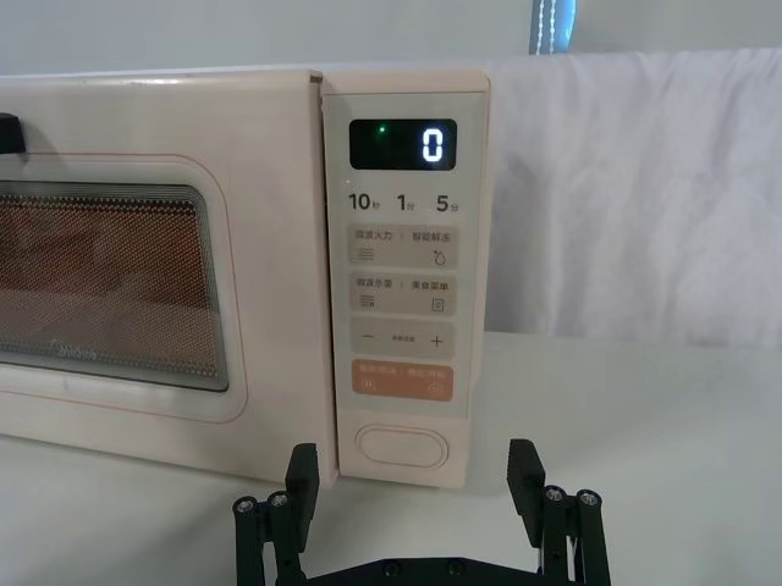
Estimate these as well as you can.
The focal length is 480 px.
The length of the button at x=386, y=444 is what? (Unit: cm) Leave out the unit.
5.7
